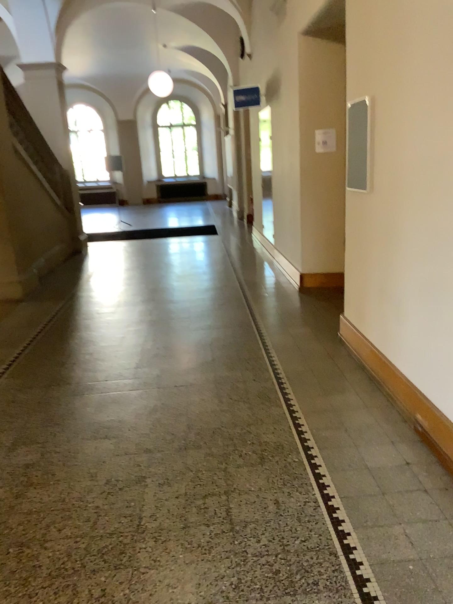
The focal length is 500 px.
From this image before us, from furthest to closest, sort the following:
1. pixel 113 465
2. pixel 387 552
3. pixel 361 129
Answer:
1. pixel 361 129
2. pixel 113 465
3. pixel 387 552

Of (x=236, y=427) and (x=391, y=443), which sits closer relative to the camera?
(x=391, y=443)

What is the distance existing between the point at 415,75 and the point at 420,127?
26 cm

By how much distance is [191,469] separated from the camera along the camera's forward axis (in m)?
2.56

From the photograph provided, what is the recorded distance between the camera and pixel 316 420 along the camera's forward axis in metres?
2.96

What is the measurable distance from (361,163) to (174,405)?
2037 millimetres

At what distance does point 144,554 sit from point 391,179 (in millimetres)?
2350

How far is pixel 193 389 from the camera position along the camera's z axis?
346 cm

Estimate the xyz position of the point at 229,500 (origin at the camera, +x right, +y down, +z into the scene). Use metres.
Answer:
(0.02, 0.94, 2.30)

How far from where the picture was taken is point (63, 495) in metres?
2.40

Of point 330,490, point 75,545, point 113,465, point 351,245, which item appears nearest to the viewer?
point 75,545

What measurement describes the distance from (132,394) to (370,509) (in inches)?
71.1

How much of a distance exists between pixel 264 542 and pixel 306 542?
17 centimetres

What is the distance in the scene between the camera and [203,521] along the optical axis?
2.17m

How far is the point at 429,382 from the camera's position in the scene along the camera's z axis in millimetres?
2586

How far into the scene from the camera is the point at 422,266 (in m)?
2.60

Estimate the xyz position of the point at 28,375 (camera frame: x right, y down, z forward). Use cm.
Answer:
(-151, 61, 385)

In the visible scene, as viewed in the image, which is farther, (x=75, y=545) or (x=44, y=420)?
(x=44, y=420)

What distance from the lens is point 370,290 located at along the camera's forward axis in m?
3.48

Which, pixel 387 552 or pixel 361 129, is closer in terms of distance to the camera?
pixel 387 552

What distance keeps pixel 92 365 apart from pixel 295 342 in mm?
1658

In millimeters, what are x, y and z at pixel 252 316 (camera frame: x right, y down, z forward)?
(264, 204, 4922)

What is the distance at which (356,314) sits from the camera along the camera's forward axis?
147 inches
